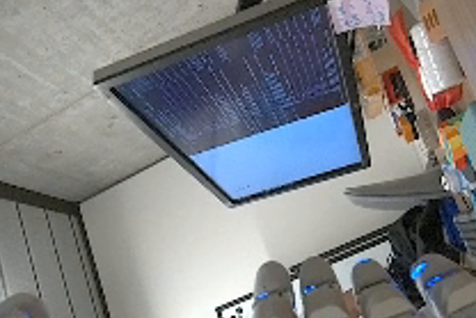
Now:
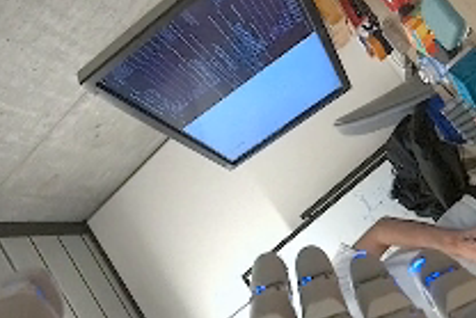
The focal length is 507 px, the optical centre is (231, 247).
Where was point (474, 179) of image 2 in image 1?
hidden
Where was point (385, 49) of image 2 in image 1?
[414, 133]
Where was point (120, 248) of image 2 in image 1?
[105, 241]
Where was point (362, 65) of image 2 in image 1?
[387, 143]
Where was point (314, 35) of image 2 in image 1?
[347, 106]
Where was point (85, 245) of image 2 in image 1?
[71, 228]
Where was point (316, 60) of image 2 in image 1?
[342, 131]
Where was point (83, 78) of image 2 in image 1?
[100, 79]
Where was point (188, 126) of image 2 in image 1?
[198, 156]
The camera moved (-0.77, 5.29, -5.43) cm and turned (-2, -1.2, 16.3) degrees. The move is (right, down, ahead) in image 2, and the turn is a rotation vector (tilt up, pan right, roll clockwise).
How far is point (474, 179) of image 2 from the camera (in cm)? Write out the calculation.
Match in image 1: hidden, so can't triangulate
Estimated depth ≈ 155.4 cm
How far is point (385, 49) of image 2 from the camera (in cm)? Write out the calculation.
Match in image 1: (414, 133)
Lens distortion: small, but non-square pixels can throw off triangulation
Estimated depth ≈ 196.5 cm
